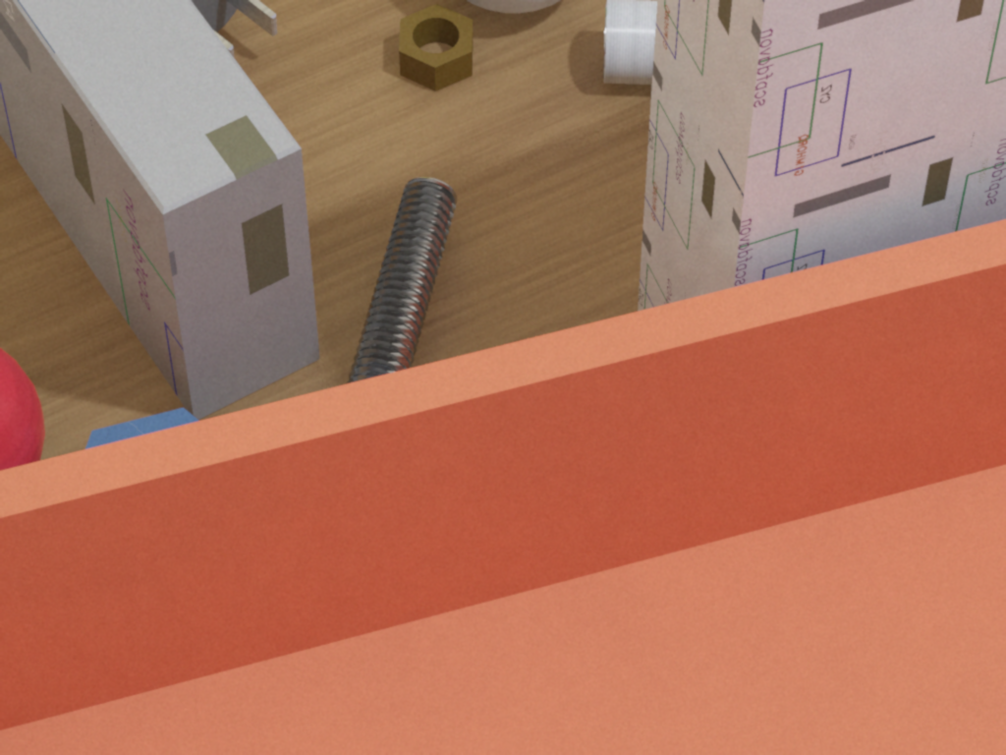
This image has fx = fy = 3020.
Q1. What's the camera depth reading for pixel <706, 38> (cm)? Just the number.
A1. 52.5

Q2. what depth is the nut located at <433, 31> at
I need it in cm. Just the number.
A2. 67.1

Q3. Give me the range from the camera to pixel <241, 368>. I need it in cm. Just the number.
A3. 61.1

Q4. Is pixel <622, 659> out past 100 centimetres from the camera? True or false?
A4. false

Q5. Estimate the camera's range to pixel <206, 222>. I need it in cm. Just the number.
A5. 56.8

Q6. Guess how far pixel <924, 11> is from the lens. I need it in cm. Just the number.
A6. 50.9

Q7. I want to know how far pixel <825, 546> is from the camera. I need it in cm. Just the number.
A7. 59.7

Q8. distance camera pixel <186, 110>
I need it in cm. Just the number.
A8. 57.2

